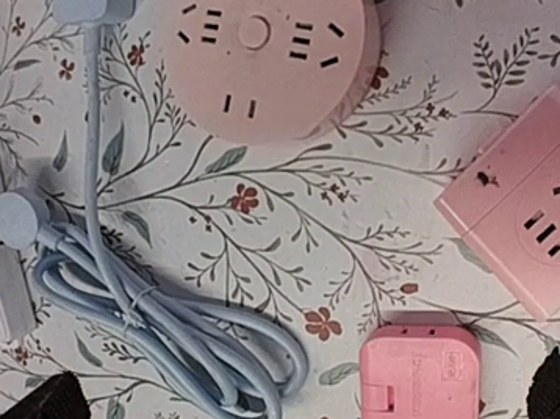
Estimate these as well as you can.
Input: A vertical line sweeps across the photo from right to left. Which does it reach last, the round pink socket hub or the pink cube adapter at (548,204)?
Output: the round pink socket hub
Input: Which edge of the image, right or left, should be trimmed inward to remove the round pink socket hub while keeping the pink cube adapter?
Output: left
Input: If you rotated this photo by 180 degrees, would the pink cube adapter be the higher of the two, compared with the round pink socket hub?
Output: yes
